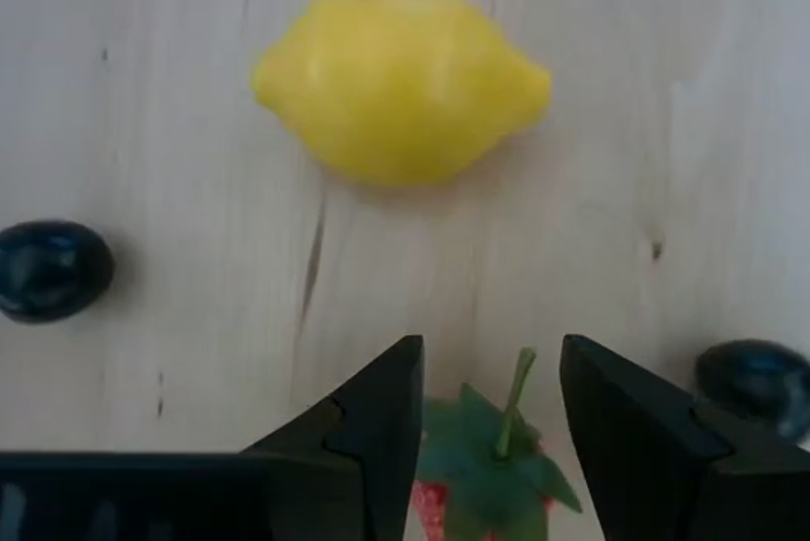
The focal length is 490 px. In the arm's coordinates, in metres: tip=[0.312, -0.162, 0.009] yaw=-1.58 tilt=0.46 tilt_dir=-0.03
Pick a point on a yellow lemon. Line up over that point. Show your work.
Yellow lemon: pixel (402, 87)
Spot straight below the gripper: (475, 354)
Gap right in the picture ≈ -0.016 m
Gap up in the picture ≈ 0.053 m
Picture right, in the arm's axes = (cos(yaw), sin(yaw)) = (cos(-1.58), sin(-1.58)) = (-0.009, -1.000)
Picture up, in the arm's axes = (-sin(yaw), cos(yaw)) = (1.000, -0.009)
Move = gap right · picture right + gap up · picture up = -0.016 · (-0.009, -1.000) + 0.053 · (1.000, -0.009) = (0.053, 0.016) m
Target = tip + move = (0.312, -0.162) + (0.053, 0.016) = (0.365, -0.146) m
Length of the move = √(0.053² + 0.016²) = 0.055 m
Lined up to begin with (within 0.02 m)? 0.055 ≥ 0.02, so no
